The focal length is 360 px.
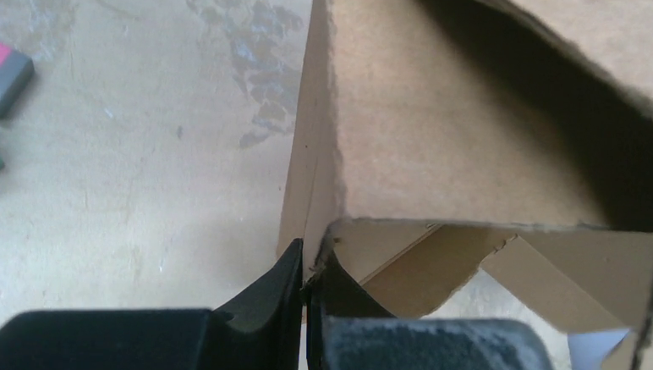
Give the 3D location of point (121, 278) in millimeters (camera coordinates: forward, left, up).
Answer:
(267, 150, -68)

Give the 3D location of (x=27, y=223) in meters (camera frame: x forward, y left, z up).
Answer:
(0.243, 0.199, -0.026)

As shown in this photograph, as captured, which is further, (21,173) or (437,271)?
(437,271)

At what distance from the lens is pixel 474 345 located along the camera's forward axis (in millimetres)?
32

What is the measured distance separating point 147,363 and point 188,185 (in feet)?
0.959

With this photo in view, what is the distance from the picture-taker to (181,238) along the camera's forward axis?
29.5 cm

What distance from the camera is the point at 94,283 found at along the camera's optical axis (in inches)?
10.12

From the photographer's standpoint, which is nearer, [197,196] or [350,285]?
[350,285]

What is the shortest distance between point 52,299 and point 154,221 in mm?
80

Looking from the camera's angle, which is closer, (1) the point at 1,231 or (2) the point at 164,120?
(1) the point at 1,231

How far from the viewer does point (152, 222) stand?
0.285 meters

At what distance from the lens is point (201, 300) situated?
0.295 m

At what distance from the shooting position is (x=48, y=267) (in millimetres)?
245

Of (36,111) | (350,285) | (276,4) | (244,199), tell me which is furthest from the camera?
(276,4)

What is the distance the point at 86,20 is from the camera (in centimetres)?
28.4

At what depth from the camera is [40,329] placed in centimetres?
3.4

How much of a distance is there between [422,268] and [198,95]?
251 mm

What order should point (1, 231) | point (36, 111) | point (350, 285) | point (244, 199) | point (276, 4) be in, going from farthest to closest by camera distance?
point (276, 4)
point (244, 199)
point (36, 111)
point (1, 231)
point (350, 285)

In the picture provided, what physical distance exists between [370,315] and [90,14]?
330mm

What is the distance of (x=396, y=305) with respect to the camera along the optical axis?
11.65 inches

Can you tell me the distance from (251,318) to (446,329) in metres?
0.048

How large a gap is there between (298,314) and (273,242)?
0.243m

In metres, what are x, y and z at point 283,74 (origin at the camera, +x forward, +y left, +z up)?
(0.380, 0.045, 0.115)
